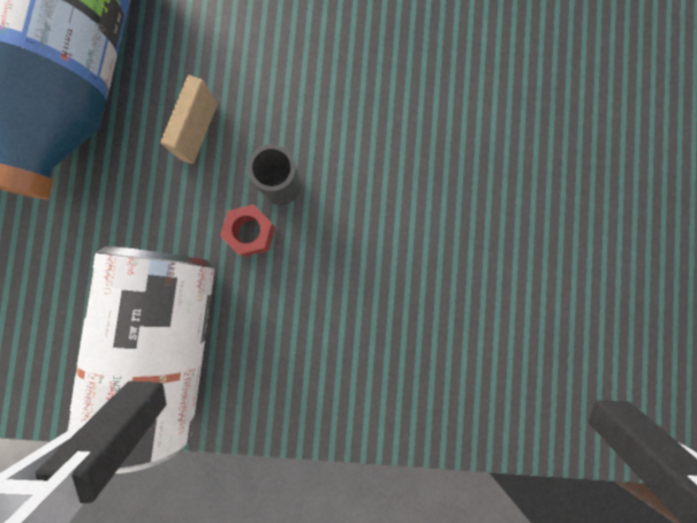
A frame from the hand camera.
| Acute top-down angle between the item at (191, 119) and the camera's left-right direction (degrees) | 70 |
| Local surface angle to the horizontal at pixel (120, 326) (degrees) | 4 |
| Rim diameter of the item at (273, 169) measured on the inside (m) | 0.025 |
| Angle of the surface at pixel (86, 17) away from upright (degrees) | 25 |
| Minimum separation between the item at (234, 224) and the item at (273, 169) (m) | 0.010 |
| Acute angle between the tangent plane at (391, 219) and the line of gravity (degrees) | 90 |
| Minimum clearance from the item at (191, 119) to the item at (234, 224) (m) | 0.051 |
